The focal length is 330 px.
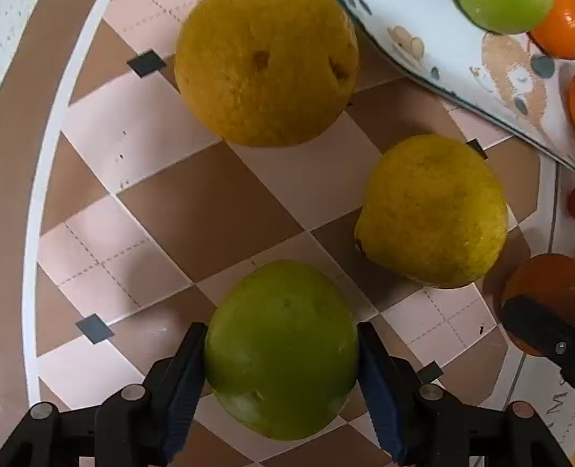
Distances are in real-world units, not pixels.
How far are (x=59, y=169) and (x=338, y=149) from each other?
0.391 ft

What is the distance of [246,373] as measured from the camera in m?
0.081

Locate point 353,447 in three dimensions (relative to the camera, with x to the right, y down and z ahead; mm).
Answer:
(35, 110, 139)

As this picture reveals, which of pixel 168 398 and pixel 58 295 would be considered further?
pixel 58 295

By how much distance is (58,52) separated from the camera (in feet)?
0.352

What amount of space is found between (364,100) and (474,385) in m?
0.165

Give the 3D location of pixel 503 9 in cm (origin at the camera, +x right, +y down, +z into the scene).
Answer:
(11.0, -11.4, 10.8)

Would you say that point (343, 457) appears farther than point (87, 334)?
Yes

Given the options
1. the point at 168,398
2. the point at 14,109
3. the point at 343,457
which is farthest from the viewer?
the point at 343,457

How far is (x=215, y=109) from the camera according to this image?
83mm

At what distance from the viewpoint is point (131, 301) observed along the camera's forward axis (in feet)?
0.391

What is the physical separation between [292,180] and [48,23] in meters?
0.150

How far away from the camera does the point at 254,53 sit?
0.239ft

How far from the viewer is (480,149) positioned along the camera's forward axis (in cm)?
14.5

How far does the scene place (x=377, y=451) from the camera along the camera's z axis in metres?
0.142

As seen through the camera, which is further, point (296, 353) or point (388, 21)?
point (388, 21)

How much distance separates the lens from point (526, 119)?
0.455ft

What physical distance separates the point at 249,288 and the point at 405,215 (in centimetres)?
5.0

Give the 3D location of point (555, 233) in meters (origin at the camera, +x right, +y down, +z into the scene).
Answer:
(0.174, -0.001, 0.159)

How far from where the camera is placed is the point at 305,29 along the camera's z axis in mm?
75

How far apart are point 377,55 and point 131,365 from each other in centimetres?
17.8

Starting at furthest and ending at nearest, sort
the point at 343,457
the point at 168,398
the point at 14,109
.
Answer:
the point at 343,457 > the point at 14,109 > the point at 168,398

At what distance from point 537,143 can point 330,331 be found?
0.138m
